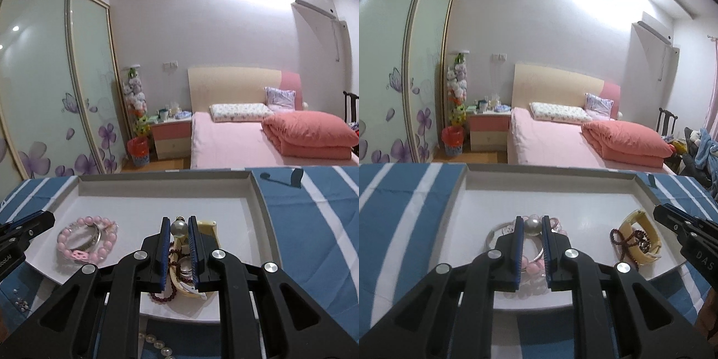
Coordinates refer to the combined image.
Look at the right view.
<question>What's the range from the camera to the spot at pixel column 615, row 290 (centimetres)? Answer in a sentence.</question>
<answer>Along the camera's viewing axis, the spot at pixel column 615, row 290 is 5.7 cm out.</answer>
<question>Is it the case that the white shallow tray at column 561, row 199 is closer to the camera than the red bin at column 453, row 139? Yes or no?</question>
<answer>yes</answer>
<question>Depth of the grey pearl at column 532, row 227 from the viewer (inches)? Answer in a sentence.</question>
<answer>Seen from the camera, the grey pearl at column 532, row 227 lies at a depth of 5.0 in.</answer>
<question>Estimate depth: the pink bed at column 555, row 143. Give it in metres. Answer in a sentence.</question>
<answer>The range from the camera to the pink bed at column 555, row 143 is 1.225 m.</answer>
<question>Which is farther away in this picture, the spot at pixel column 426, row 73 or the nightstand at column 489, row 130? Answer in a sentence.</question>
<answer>Depth comparison of the spot at pixel column 426, row 73 and the nightstand at column 489, row 130: the farther is the nightstand at column 489, row 130.</answer>
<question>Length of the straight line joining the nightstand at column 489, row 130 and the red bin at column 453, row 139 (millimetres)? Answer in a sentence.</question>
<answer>Between the nightstand at column 489, row 130 and the red bin at column 453, row 139, the distance is 408 mm.</answer>
